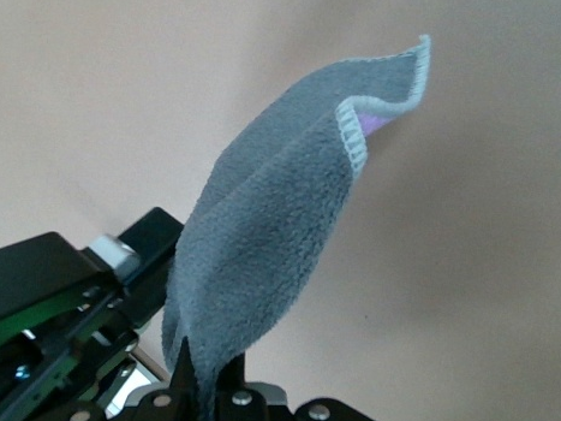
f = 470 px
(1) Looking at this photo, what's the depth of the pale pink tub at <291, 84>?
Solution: I'd need a view that shows the pale pink tub, and this one doesn't.
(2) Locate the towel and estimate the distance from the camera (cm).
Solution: <280, 200>, 14.0 centimetres
